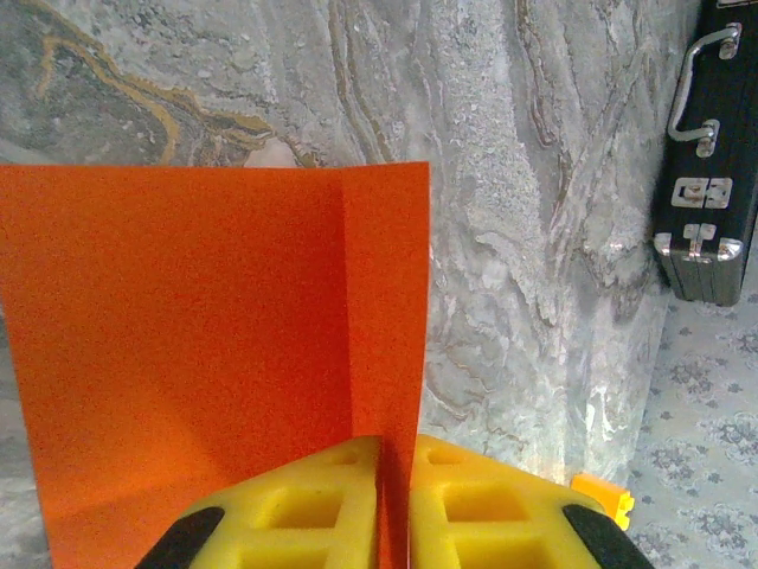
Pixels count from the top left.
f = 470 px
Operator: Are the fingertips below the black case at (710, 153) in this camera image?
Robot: yes
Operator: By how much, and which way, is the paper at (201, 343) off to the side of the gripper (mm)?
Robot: left by 47 millimetres
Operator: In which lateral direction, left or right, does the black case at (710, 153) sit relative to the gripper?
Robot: right
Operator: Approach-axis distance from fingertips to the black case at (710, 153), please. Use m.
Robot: 0.343 metres
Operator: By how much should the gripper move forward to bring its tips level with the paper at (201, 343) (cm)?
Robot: 2.9 centimetres
